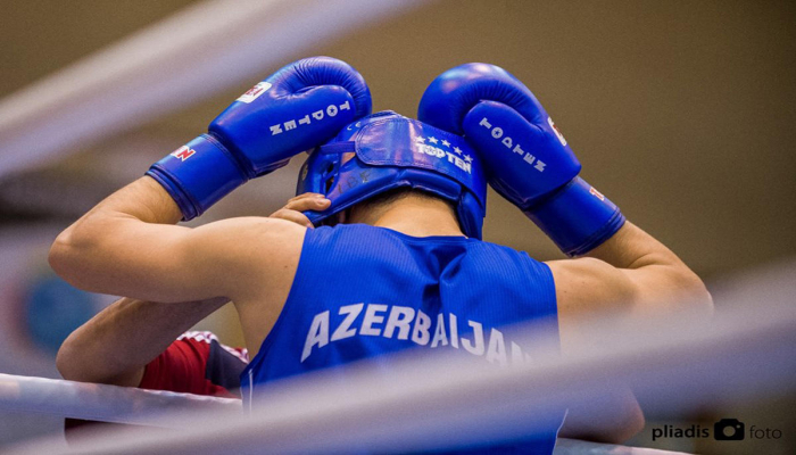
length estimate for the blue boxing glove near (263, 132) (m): 0.29
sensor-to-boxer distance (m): 1.46
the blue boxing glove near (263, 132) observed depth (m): 1.60
